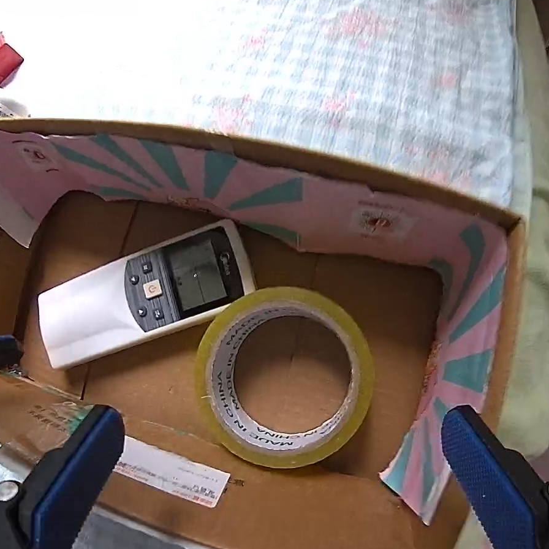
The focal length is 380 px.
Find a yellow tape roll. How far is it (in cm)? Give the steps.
Location: (265, 446)
Endpoints: (234, 302), (335, 451)
Size in the image = sqrt((335 - 234)**2 + (451 - 302)**2) = 180 px
Actual size ~ 9.5 cm
Depth = focal length * actual size / size in the image = 380 * 9.5 / 180 = 20.1 cm
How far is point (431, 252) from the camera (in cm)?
19.8
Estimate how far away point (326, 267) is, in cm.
23.4
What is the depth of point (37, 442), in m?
0.15
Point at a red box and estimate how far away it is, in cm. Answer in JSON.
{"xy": [5, 59], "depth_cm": 27.3}
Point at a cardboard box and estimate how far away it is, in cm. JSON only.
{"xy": [329, 518], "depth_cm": 16.1}
